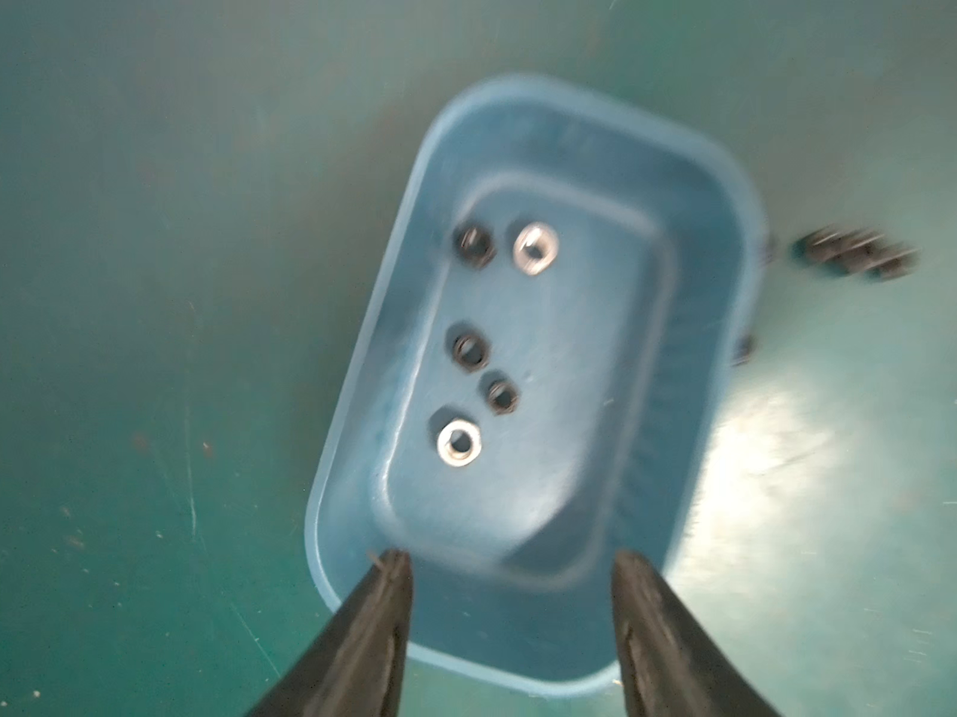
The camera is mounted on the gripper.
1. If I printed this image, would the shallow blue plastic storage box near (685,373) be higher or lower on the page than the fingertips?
Higher
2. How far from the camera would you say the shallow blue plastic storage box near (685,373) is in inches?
8.2 in
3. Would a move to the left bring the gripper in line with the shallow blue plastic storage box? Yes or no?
No
